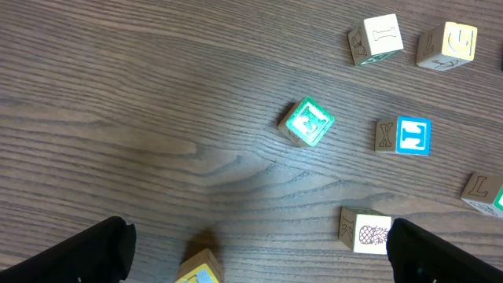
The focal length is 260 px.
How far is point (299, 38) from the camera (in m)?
0.236
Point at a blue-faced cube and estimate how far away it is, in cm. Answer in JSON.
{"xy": [402, 132], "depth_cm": 20.9}
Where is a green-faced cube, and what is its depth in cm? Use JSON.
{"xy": [306, 123], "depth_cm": 20.2}
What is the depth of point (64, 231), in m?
0.209
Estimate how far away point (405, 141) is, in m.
0.209
